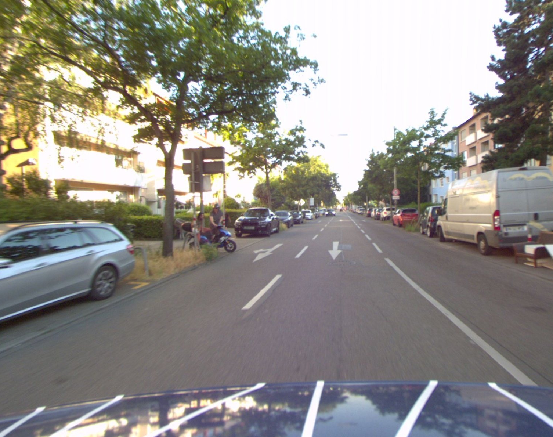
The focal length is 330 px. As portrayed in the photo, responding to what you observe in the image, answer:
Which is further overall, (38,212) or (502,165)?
(502,165)

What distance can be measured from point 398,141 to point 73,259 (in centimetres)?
1991

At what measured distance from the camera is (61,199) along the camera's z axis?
1432 cm

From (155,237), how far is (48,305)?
45.7 feet

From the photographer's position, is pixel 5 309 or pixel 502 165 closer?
pixel 5 309

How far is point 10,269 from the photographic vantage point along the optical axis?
5484 millimetres

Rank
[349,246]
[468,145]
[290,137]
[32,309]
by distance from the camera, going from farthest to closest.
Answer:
1. [468,145]
2. [290,137]
3. [349,246]
4. [32,309]

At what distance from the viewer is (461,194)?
11.5m

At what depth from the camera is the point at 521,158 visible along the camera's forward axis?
1579 centimetres

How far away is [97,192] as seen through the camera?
81.1 ft

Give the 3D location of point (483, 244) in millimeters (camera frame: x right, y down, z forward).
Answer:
(6716, 838, 9910)

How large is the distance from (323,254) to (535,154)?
42.4 ft

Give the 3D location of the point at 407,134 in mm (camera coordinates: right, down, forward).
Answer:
(8473, -5345, 20239)

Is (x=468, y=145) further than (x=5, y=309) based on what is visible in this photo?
Yes

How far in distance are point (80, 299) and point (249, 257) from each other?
20.8 feet

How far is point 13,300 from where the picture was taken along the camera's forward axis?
512cm

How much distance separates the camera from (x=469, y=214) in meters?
10.7

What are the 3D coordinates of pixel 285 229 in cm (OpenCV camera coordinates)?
(95, 84, 2558)

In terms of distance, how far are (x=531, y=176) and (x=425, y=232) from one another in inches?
281

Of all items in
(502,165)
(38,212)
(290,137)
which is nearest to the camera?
(38,212)

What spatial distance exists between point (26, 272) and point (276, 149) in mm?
20246

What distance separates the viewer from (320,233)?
68.7 feet

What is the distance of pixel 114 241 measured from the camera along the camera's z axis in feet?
24.2
